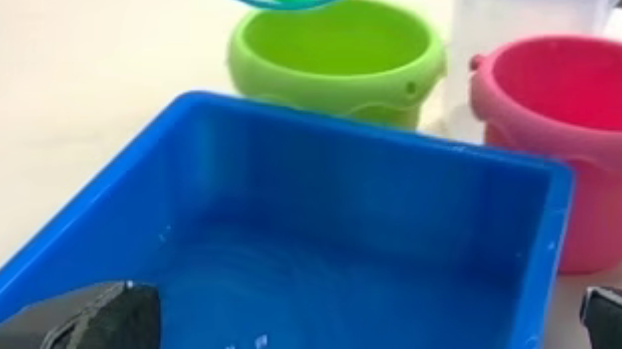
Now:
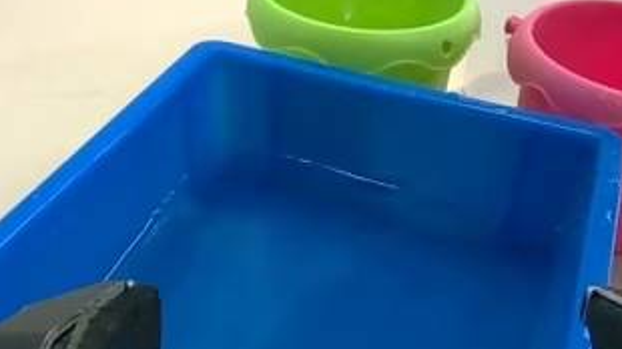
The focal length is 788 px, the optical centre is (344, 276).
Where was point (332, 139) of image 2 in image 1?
[307, 178]
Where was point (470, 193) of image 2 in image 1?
[436, 224]
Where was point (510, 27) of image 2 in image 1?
[474, 64]
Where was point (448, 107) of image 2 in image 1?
[410, 146]
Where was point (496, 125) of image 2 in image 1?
[456, 161]
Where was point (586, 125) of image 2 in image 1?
[540, 158]
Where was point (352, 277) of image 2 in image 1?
[328, 306]
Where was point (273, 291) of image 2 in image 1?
[255, 322]
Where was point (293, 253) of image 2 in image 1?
[275, 286]
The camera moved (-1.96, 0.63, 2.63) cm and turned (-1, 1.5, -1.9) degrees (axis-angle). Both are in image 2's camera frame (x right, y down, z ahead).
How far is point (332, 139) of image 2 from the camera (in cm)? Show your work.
Match in image 1: (307, 178)
Lens distortion: small
Corrected for the turn = (307, 178) rotated by (1, -1.5, 1.9) degrees = (290, 162)
Parallax in x = 290 − 332 = -42 px
Pixels from centre = 290 − 344 = -54 px
Depth = (focal length × move right − pixels from centre × move ahead) ÷ parallax = (788 × (-1.96) − (-54) × 2.63) ÷ (-42) = (-1544.48 − (-142.02)) ÷ (-42) = -1402.46 ÷ (-42) = 33.4 cm
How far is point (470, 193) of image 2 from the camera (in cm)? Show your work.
Match in image 1: (436, 224)
Lens distortion: small
Corrected for the turn = (436, 224) rotated by (1, -1.5, 1.9) degrees = (417, 213)
Parallax in x = 417 − 470 = -53 px
Pixels from centre = 417 − 344 = 73 px
Depth = (focal length × move right − pixels from centre × move ahead) ÷ parallax = (788 × (-1.96) − 73 × 2.63) ÷ (-53) = (-1544.48 − 191.99) ÷ (-53) = -1736.47 ÷ (-53) = 32.8 cm
